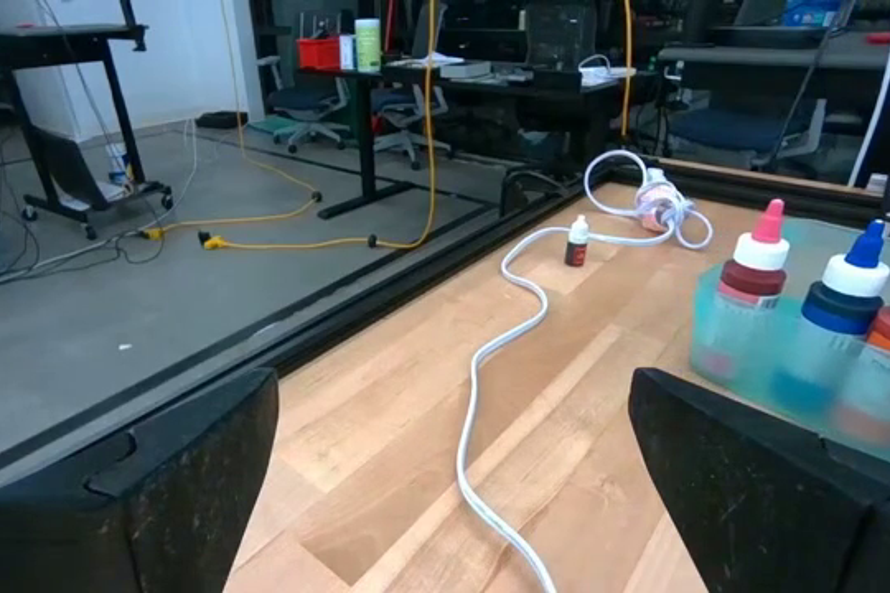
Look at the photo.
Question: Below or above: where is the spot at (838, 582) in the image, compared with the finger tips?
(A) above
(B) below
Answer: B

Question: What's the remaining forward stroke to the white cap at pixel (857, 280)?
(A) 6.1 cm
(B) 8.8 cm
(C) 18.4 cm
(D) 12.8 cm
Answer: C

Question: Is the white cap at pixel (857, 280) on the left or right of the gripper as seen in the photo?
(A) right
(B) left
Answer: A

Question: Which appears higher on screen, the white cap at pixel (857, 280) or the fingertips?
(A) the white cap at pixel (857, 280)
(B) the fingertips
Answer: A

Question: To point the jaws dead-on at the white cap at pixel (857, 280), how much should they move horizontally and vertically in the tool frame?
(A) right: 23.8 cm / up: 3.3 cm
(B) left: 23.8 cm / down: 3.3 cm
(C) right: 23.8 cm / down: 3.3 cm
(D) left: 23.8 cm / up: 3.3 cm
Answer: C

